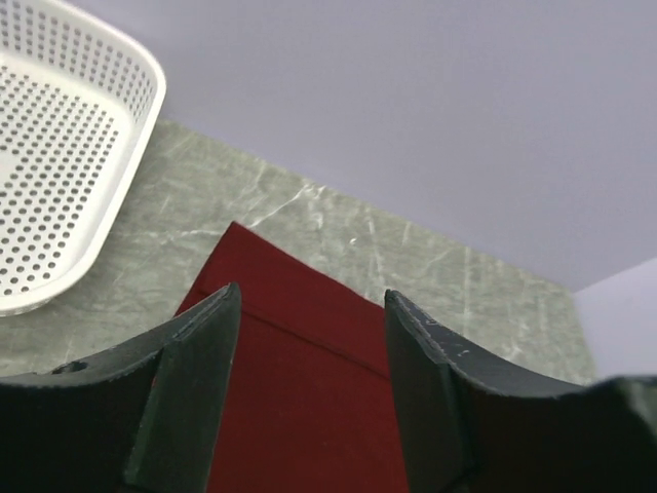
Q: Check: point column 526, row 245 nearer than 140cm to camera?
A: Yes
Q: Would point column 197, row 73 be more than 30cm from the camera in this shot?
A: Yes
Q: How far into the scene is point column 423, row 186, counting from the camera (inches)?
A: Approximately 26.1in
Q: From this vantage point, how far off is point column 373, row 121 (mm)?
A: Approximately 561mm
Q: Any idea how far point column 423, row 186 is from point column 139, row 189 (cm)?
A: Approximately 42.8cm
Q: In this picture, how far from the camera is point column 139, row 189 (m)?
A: Approximately 0.476m
